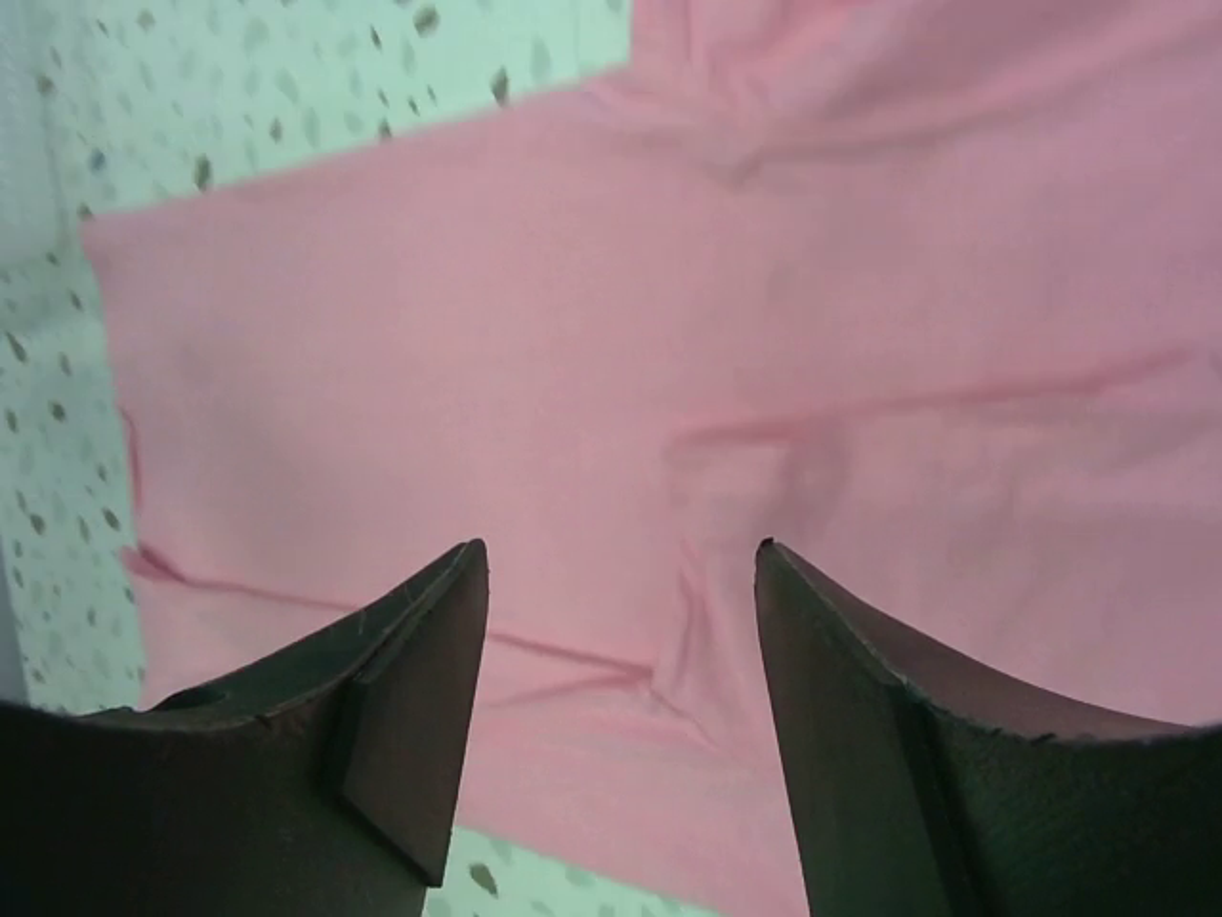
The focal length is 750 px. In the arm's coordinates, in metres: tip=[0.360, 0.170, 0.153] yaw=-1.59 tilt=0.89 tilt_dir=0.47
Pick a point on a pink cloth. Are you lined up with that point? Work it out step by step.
Pink cloth: pixel (850, 281)
Going straight down, the gripper lands at: (819, 479)
Error right in the image ≈ 0.009 m
Error up in the image ≈ 0.069 m
Image right, in the arm's axes = (cos(yaw), sin(yaw)) = (cos(-1.59), sin(-1.59)) = (-0.019, -1.000)
Image up, in the arm's axes = (-sin(yaw), cos(yaw)) = (1.000, -0.019)
Move = error right × image right + error up × image up = 0.009 × (-0.019, -1.000) + 0.069 × (1.000, -0.019) = (0.069, -0.010) m
New position = tip + move = (0.360, 0.170) + (0.069, -0.010) = (0.429, 0.160) m
Length of the move = √(0.069² + (-0.010)²) = 0.070 m
Lined up (within 0.02 m)? 0.070 ≥ 0.02, so no
